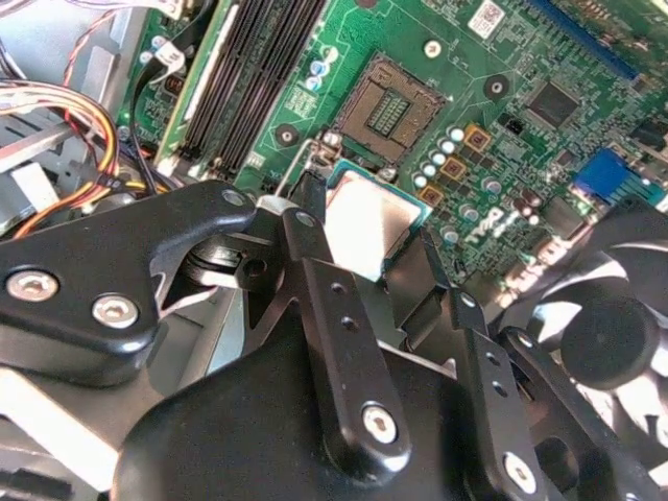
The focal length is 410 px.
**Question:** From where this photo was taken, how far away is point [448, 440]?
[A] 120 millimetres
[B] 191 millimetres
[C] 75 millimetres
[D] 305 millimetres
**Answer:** [C]

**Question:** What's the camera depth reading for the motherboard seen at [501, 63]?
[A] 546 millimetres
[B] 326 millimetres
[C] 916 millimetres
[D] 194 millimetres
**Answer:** [D]

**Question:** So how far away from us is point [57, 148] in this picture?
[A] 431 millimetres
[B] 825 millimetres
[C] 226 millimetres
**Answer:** [C]

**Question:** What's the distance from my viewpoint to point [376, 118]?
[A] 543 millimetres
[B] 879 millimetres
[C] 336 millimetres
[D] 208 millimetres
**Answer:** [D]

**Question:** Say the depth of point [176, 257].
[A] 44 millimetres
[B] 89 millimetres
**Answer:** [B]

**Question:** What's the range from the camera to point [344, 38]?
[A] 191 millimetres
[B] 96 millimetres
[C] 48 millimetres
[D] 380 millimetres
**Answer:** [A]

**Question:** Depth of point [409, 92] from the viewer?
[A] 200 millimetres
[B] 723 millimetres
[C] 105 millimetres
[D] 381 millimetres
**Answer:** [A]

